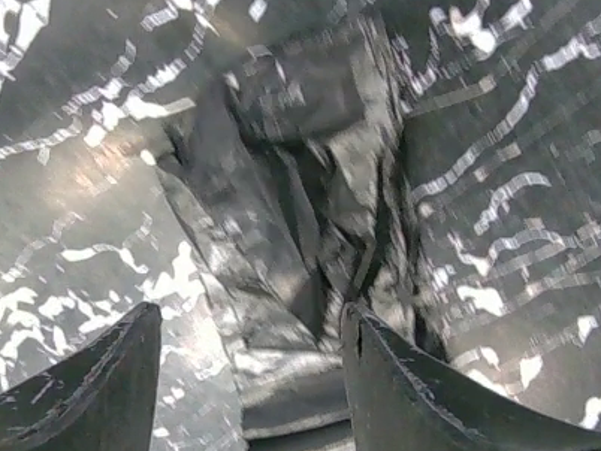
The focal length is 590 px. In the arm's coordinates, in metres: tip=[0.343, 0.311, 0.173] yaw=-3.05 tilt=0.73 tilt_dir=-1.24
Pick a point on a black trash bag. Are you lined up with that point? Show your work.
Black trash bag: pixel (278, 181)
Going straight down, the gripper lands at: (320, 232)
Error right in the image ≈ -0.022 m
Error up in the image ≈ 0.026 m
Image right, in the arm's axes = (cos(yaw), sin(yaw)) = (cos(-3.05), sin(-3.05)) = (-0.996, -0.091)
Image up, in the arm's axes = (-sin(yaw), cos(yaw)) = (0.091, -0.996)
Move = error right × image right + error up × image up = -0.022 × (-0.996, -0.091) + 0.026 × (0.091, -0.996) = (0.024, -0.024) m
Goal = tip + move = (0.343, 0.311) + (0.024, -0.024) = (0.367, 0.287) m
Length of the move = √(0.024² + (-0.024)²) = 0.034 m
Lined up (within 0.02 m)? 0.034 ≥ 0.02, so no
